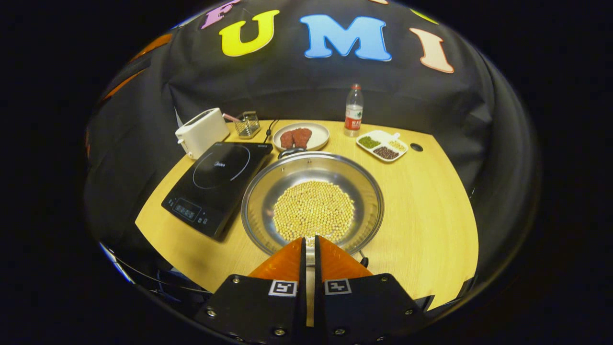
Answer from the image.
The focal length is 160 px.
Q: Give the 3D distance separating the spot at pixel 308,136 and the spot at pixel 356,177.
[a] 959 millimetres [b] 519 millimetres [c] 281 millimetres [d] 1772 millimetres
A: c
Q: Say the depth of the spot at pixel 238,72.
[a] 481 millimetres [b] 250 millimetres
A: a
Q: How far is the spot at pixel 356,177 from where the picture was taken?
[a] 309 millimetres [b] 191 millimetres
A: a
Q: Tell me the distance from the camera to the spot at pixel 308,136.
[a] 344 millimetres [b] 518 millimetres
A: b
